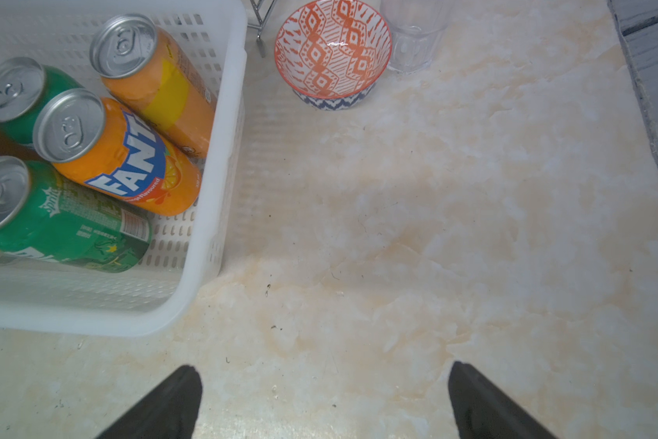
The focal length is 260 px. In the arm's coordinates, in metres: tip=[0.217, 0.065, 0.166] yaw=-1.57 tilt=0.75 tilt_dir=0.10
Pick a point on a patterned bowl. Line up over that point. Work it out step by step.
Patterned bowl: pixel (332, 49)
Going straight down, the gripper lands at: (342, 323)
Gap right in the image ≈ -0.009 m
Gap up in the image ≈ 0.278 m
Image right, in the arm's axes = (cos(yaw), sin(yaw)) = (cos(-1.57), sin(-1.57)) = (0.001, -1.000)
Image up, in the arm's axes = (-sin(yaw), cos(yaw)) = (1.000, 0.001)
Move = gap right * image right + gap up * image up = -0.009 * (0.001, -1.000) + 0.278 * (1.000, 0.001) = (0.278, 0.009) m
Target = tip + move = (0.217, 0.065) + (0.278, 0.009) = (0.495, 0.074) m
Distance to move = sqrt(0.278^2 + 0.009^2) = 0.278 m
Lined up before the move (within 0.02 m)? 0.278 >= 0.02, so no
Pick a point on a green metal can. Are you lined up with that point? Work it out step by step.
Green metal can: pixel (24, 211)
Going straight down, the gripper lands at: (342, 323)
Gap right in the image ≈ -0.199 m
Gap up in the image ≈ 0.070 m
Image right, in the arm's axes = (cos(yaw), sin(yaw)) = (cos(-1.57), sin(-1.57)) = (0.001, -1.000)
Image up, in the arm's axes = (-sin(yaw), cos(yaw)) = (1.000, 0.001)
Move = gap right * image right + gap up * image up = -0.199 * (0.001, -1.000) + 0.070 * (1.000, 0.001) = (0.070, 0.199) m
Target = tip + move = (0.217, 0.065) + (0.070, 0.199) = (0.287, 0.264) m
Distance to move = sqrt(0.070^2 + 0.199^2) = 0.211 m
Lined up (within 0.02 m)? 0.211 >= 0.02, so no
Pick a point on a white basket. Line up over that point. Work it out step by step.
White basket: pixel (24, 294)
Going straight down, the gripper lands at: (342, 323)
Gap right in the image ≈ -0.221 m
Gap up in the image ≈ 0.022 m
Image right, in the arm's axes = (cos(yaw), sin(yaw)) = (cos(-1.57), sin(-1.57)) = (0.001, -1.000)
Image up, in the arm's axes = (-sin(yaw), cos(yaw)) = (1.000, 0.001)
Move = gap right * image right + gap up * image up = -0.221 * (0.001, -1.000) + 0.022 * (1.000, 0.001) = (0.022, 0.221) m
Target = tip + move = (0.217, 0.065) + (0.022, 0.221) = (0.239, 0.286) m
Distance to move = sqrt(0.022^2 + 0.221^2) = 0.222 m
Lined up before the move (within 0.02 m)? 0.222 >= 0.02, so no
